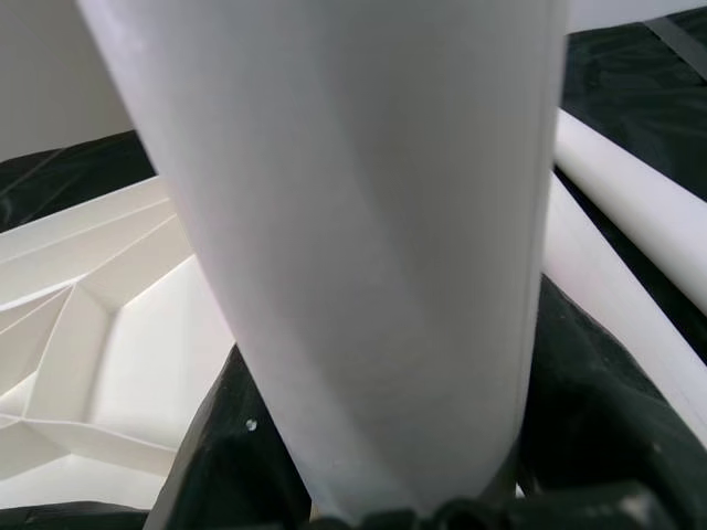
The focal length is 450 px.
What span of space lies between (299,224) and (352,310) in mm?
12

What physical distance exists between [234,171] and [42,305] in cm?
29.3

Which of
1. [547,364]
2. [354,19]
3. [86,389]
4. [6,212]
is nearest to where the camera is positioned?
[354,19]

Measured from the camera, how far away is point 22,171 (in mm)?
474

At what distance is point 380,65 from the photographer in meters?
0.04

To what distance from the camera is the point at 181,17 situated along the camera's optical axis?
0.135 feet

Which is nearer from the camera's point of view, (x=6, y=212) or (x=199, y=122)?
(x=199, y=122)

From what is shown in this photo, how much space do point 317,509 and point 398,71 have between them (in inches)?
2.42

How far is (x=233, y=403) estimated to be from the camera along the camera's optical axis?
0.204ft

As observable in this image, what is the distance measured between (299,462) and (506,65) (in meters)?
0.06

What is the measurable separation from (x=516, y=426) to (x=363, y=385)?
0.92 inches

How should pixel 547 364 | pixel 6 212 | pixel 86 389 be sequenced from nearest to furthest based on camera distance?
pixel 547 364 < pixel 86 389 < pixel 6 212

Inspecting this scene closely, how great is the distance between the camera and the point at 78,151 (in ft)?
1.69

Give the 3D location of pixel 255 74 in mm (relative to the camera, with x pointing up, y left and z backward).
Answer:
(17, 9, -41)

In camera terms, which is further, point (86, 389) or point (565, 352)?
point (86, 389)

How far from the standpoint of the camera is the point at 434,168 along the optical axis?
4.7cm

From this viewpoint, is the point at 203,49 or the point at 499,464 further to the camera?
the point at 499,464

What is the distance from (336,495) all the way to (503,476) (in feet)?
0.08

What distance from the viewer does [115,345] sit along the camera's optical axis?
0.30 metres

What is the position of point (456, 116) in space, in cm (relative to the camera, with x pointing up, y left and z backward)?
(1.5, -1.0, -4.5)

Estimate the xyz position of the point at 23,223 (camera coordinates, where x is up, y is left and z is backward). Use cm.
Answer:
(3.2, 28.3, -37.9)

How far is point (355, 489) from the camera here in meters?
0.06

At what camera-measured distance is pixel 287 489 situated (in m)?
0.06
